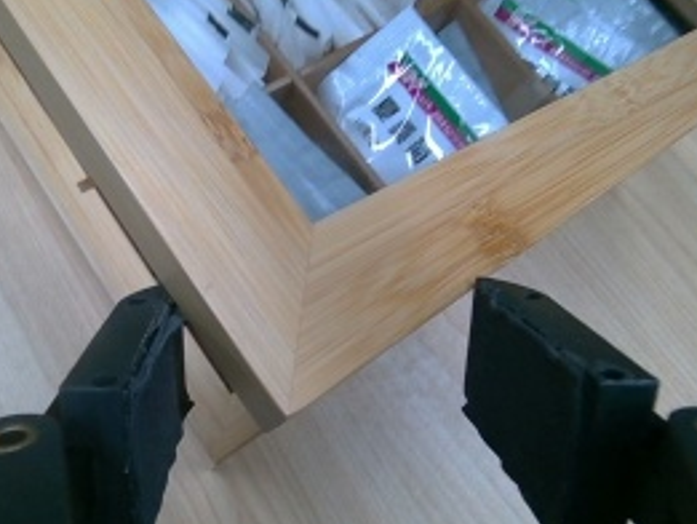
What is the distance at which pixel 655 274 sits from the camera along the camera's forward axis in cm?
27.7

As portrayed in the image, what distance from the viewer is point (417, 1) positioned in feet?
0.696

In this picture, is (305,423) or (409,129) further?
(305,423)

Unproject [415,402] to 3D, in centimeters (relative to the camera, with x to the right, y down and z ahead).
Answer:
(2.5, 5.4, 22.8)

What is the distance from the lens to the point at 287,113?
0.179 metres

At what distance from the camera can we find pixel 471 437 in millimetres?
228

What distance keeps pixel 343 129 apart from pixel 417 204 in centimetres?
7.5

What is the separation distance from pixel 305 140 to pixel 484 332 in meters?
0.089

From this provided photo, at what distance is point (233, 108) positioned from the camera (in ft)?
0.531

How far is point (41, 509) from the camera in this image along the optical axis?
0.164 ft

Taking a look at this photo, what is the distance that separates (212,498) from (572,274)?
17.8cm

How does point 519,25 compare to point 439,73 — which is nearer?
point 439,73

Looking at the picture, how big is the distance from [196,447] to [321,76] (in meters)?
0.134

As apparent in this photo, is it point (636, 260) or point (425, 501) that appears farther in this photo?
point (636, 260)

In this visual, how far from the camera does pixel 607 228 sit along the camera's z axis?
0.916 ft

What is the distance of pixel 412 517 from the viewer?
212 millimetres

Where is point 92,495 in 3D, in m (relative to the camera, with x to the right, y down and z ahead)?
(-0.031, 0.028, 0.066)

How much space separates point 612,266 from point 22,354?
248 millimetres

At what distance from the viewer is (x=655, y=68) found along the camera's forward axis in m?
0.187

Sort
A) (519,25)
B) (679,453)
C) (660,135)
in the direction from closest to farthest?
1. (679,453)
2. (660,135)
3. (519,25)

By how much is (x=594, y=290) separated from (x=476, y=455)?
0.304 feet

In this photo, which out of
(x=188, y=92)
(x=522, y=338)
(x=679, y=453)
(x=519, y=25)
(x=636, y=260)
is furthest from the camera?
(x=636, y=260)

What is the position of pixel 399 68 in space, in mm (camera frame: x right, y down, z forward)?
(15, -61, 187)
